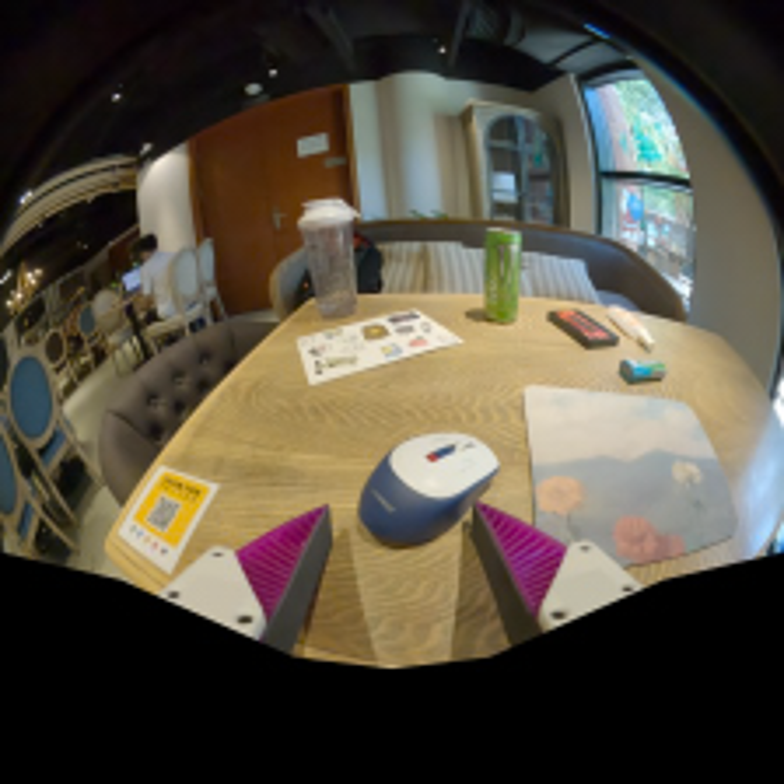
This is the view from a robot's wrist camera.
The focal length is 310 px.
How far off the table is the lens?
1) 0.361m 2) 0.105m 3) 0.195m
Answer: 3
